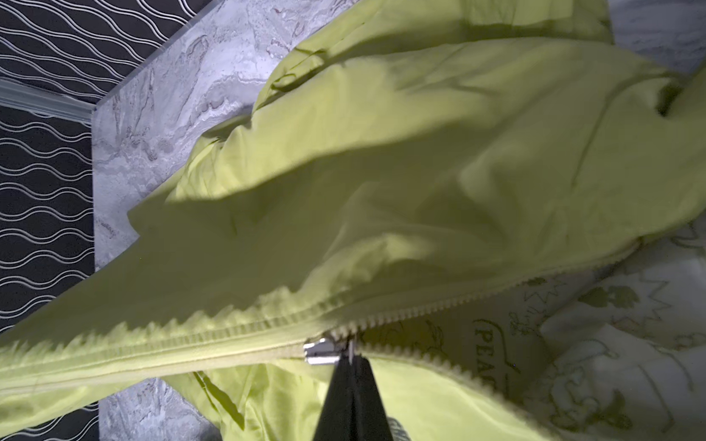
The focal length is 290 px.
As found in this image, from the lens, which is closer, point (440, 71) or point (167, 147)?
point (440, 71)

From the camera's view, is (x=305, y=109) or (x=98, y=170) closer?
(x=305, y=109)

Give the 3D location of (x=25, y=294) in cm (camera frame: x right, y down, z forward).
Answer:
(-61.3, 13.0, 53.5)

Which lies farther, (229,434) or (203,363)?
(229,434)

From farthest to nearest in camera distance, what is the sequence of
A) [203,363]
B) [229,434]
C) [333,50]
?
1. [229,434]
2. [333,50]
3. [203,363]

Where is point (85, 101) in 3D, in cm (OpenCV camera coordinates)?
(-58.6, -24.4, 61.6)

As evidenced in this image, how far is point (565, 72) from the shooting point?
150mm

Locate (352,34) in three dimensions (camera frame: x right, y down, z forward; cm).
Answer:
(-0.1, -15.2, 24.5)

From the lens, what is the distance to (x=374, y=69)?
190 mm

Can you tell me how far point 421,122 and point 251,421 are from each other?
273 millimetres

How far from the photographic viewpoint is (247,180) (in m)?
0.250

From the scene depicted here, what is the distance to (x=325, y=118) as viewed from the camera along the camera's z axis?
0.692ft

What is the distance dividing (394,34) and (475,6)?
61mm

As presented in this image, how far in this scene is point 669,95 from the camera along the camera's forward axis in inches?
5.26

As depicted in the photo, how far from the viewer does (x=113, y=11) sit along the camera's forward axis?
1.365 ft

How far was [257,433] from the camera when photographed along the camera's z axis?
25.5 centimetres

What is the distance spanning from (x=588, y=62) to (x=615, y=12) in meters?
0.058

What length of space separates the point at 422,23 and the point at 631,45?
0.430 feet

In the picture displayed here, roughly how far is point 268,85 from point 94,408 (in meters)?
0.733

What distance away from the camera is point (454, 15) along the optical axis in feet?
0.680

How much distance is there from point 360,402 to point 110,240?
25.43 inches

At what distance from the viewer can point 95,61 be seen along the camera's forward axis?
509 mm

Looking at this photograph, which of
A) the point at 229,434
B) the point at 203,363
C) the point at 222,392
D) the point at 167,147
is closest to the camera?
the point at 203,363
